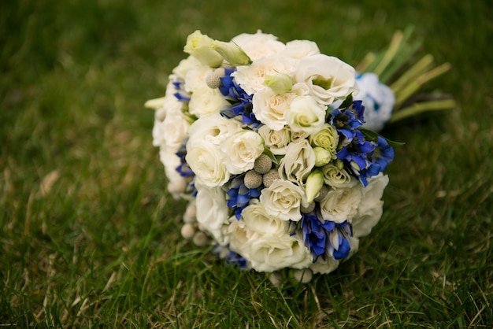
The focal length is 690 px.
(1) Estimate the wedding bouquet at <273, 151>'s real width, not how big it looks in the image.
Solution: ~22.0 centimetres
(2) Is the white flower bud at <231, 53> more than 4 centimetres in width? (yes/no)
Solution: no
